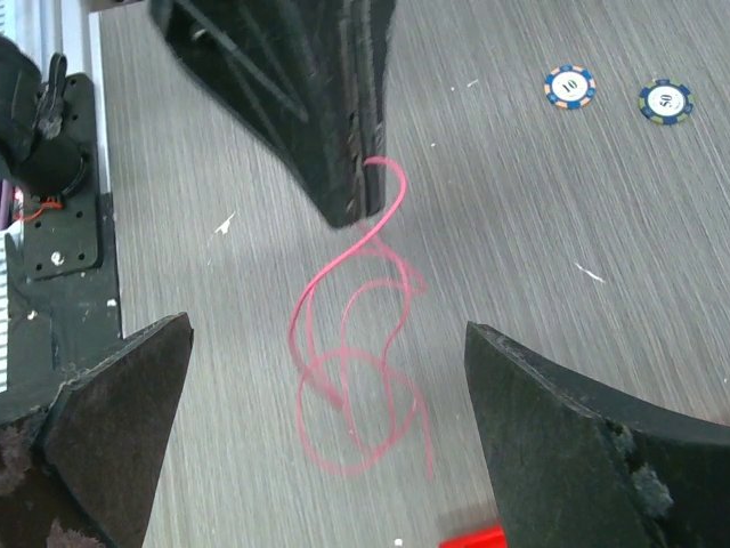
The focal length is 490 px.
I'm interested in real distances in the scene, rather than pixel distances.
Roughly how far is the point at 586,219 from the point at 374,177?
0.961 feet

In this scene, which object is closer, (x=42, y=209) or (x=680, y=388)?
(x=680, y=388)

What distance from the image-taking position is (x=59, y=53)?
476 millimetres

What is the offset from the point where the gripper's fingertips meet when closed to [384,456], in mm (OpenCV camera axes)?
(26, 115, 209)

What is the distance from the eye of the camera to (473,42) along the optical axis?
17.33 inches

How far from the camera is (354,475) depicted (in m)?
0.36

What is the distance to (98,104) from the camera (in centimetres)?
45.8

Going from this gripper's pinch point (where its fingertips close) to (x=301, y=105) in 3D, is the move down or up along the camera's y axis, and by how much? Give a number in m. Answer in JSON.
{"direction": "up", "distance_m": 0.064}

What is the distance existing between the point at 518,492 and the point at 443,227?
30.4cm

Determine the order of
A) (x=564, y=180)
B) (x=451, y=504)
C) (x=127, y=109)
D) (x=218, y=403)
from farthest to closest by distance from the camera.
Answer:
(x=127, y=109) > (x=564, y=180) > (x=218, y=403) > (x=451, y=504)

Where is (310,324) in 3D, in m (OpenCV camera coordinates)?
(-0.043, 0.040, 0.387)

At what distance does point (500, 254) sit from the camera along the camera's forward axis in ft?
1.28

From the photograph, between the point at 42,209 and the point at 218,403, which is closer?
the point at 218,403

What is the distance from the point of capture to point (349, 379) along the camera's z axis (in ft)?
1.23

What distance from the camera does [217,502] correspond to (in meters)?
0.36

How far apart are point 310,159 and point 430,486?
282mm

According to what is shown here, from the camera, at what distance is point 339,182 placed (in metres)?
0.15

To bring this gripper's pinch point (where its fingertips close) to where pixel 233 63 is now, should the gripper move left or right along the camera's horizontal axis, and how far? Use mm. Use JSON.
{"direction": "left", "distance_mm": 27}

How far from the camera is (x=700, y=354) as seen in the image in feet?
1.18

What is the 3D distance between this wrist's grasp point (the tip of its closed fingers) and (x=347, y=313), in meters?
0.24

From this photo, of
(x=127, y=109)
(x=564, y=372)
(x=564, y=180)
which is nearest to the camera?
(x=564, y=372)

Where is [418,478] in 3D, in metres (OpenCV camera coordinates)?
(0.037, 0.146, 0.353)

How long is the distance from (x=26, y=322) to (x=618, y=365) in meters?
0.47

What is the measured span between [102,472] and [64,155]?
0.40m

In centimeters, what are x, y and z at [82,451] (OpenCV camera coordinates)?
(-5.0, 3.2, 8.4)

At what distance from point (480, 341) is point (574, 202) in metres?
0.30

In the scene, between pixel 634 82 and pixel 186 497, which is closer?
pixel 186 497
